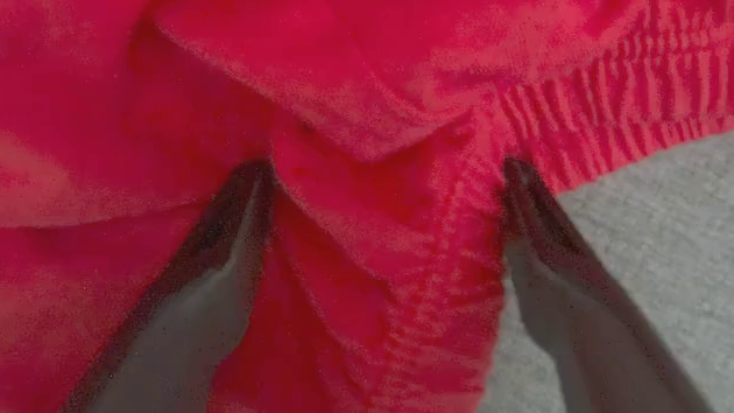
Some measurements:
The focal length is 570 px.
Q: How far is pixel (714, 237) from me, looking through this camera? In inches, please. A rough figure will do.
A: 4 inches
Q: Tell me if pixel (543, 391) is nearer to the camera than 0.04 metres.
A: no
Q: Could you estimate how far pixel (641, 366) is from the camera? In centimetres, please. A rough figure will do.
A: 6 centimetres
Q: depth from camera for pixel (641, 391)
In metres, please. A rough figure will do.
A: 0.06 metres
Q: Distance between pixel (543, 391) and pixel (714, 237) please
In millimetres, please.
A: 37 millimetres
